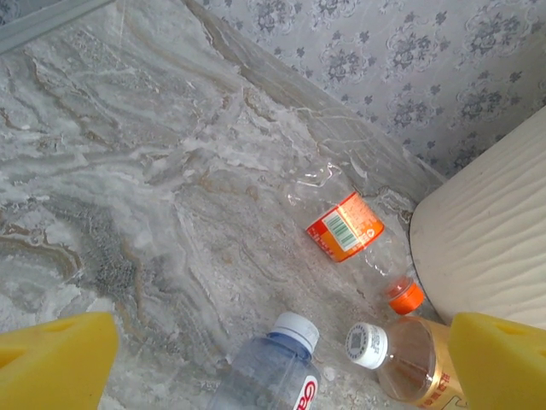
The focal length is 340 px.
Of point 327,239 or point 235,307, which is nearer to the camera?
point 235,307

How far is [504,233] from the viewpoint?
0.276 metres

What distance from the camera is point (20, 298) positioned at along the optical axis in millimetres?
199

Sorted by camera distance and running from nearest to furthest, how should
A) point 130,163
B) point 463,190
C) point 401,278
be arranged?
point 130,163, point 401,278, point 463,190

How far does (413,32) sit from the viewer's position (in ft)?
1.302

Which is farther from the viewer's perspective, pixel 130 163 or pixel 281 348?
pixel 130 163

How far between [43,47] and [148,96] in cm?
9.5

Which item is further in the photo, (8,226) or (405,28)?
(405,28)

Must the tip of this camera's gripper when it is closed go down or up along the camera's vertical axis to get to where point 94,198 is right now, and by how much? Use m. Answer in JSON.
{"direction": "up", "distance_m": 0.040}

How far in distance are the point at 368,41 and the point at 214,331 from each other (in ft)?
1.259

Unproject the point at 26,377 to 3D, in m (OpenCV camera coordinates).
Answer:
(-0.047, 0.032, 0.062)

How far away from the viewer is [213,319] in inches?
9.59

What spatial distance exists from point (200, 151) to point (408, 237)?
9.95 inches

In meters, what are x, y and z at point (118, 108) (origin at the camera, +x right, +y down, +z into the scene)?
(-0.142, -0.087, 0.297)

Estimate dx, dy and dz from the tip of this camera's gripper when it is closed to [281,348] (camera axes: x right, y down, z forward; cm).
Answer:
(0.2, 5.4, 11.4)

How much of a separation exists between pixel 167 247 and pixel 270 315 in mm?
96

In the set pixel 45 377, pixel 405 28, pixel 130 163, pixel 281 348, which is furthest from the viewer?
pixel 405 28

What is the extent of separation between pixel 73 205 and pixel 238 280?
0.133 meters

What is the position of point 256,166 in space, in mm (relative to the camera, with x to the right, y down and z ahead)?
(-21, -39, 337)

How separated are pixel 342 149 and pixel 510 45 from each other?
21.8 centimetres

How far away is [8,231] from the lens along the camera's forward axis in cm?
21.3

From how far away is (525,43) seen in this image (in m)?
0.370

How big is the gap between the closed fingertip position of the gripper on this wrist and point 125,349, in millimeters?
162

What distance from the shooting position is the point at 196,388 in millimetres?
217

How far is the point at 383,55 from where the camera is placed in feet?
1.397

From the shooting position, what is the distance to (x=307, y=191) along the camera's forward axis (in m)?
0.328

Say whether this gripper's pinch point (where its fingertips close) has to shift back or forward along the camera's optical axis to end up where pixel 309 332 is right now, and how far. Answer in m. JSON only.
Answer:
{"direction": "forward", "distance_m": 0.132}
